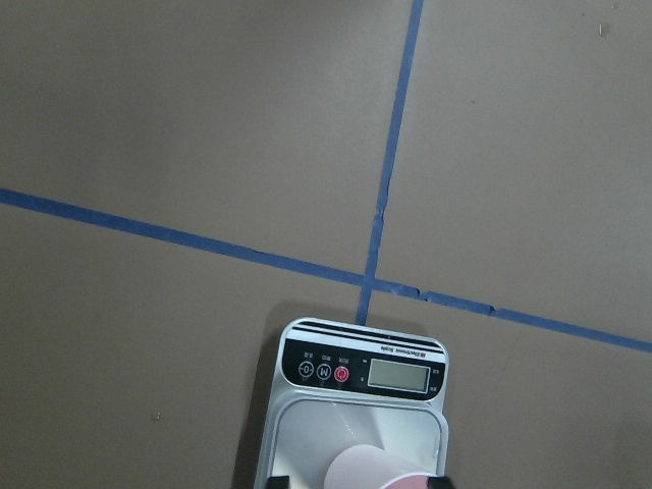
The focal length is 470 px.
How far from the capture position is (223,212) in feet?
1.224

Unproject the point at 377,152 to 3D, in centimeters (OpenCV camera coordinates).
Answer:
(4.5, -8.3, 41.5)

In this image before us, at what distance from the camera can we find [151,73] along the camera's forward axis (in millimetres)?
363

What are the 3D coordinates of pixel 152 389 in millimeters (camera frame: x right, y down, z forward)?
(-128, 105, 349)

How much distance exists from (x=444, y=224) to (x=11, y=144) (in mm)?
348

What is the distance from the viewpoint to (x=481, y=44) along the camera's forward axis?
454 millimetres

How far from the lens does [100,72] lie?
1.156ft

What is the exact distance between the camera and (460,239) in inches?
17.11

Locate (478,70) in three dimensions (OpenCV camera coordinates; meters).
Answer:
(0.145, -0.168, 0.451)

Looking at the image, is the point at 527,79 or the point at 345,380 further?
the point at 527,79

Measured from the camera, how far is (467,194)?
44.0 centimetres

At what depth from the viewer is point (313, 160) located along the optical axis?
39.8 centimetres

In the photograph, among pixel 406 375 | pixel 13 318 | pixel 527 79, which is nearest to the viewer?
pixel 13 318

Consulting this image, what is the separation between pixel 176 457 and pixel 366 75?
34.6cm

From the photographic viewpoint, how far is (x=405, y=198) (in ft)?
1.381

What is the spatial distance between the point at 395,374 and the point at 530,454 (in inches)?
6.87

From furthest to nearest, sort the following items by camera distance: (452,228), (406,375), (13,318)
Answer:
1. (452,228)
2. (406,375)
3. (13,318)

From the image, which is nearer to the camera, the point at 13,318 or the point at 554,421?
the point at 13,318

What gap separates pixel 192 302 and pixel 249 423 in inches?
4.10

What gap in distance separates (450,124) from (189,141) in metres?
0.234

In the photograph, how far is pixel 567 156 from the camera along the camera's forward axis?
0.477 m

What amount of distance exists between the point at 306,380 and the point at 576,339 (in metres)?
0.283
